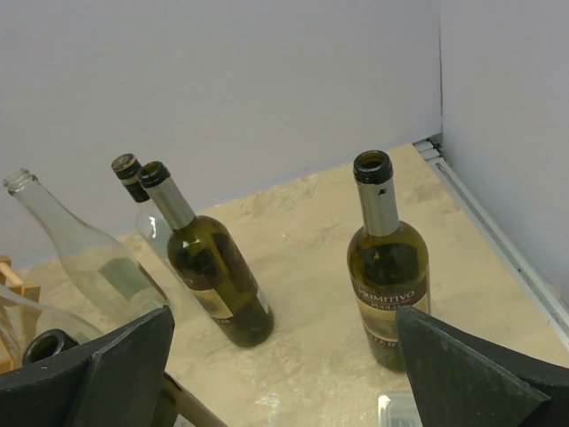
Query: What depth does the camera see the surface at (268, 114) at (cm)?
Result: 69 centimeters.
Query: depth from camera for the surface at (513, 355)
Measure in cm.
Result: 9 centimeters.
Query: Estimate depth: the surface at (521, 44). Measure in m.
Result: 0.43 meters.
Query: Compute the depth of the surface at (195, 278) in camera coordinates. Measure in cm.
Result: 42 centimeters.
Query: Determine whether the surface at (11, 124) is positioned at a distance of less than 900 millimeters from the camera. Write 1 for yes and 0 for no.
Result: 1
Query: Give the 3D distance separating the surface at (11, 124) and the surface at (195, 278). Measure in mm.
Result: 477 millimeters.
